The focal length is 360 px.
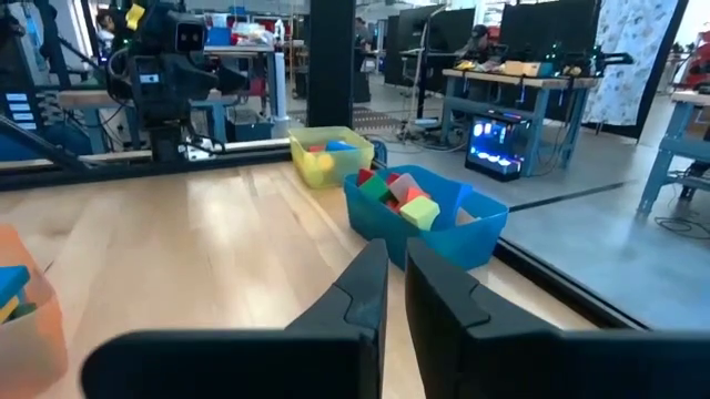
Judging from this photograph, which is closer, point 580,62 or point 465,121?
point 580,62

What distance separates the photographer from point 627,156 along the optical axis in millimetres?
3868

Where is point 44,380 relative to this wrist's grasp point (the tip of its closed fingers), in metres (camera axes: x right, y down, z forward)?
(-0.237, 0.112, 0.150)

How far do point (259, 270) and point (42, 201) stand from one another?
0.408 m

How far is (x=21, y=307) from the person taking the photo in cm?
28.9

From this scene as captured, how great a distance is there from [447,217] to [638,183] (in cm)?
364.3

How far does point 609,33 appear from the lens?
392.9 centimetres

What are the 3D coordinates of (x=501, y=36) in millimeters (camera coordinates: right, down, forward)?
(1377, -1557, 3371)

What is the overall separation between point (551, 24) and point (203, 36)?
3.470 meters

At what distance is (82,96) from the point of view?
2084 mm

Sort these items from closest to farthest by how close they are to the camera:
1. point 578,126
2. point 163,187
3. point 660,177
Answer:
point 163,187
point 660,177
point 578,126

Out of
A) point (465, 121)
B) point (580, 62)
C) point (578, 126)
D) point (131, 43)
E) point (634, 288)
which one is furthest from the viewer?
point (465, 121)

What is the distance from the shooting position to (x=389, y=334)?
12.34 inches

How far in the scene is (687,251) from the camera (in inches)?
83.82

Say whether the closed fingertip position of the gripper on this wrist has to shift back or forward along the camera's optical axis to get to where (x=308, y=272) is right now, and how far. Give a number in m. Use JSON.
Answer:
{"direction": "forward", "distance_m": 0.284}

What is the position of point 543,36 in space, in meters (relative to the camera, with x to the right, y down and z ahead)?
(1.662, -1.467, 3.169)

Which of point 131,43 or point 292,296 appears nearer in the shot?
point 292,296

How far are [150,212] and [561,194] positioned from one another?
10.056ft

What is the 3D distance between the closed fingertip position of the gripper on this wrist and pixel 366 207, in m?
0.334

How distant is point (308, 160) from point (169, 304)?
329 millimetres

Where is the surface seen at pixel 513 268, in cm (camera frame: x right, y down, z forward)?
(18.0, 7.8, 41.0)

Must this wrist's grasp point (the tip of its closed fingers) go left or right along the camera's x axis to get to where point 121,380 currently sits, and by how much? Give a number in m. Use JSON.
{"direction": "left", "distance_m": 0.034}

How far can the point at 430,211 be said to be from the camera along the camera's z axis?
0.359m

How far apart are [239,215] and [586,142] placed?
4954mm

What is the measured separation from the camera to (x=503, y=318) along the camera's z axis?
0.061m

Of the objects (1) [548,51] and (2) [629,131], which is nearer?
(1) [548,51]

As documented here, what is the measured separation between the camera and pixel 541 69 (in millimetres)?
2975
